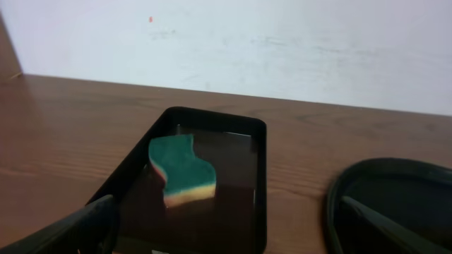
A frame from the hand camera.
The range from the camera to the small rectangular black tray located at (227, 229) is 10.5 inches.
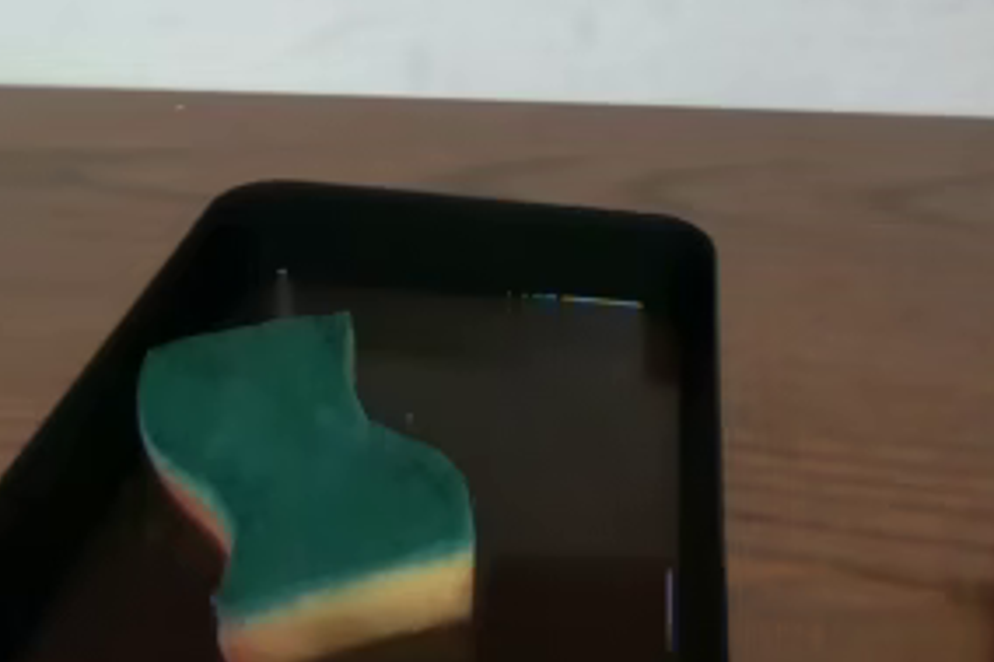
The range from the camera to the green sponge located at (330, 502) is 12.0 inches.
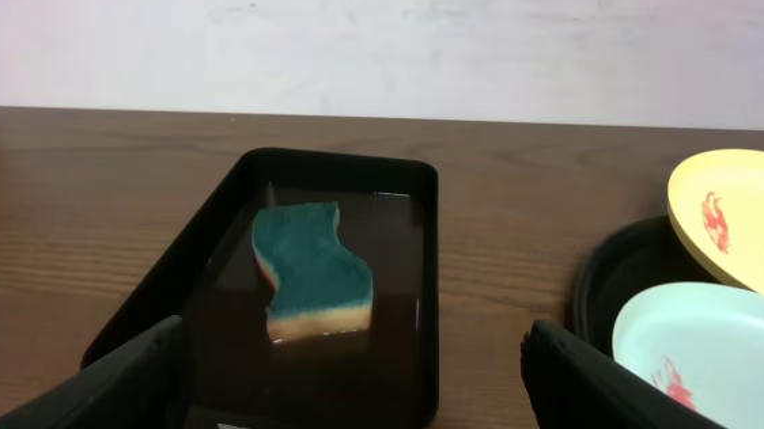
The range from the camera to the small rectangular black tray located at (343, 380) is 10.5 inches.
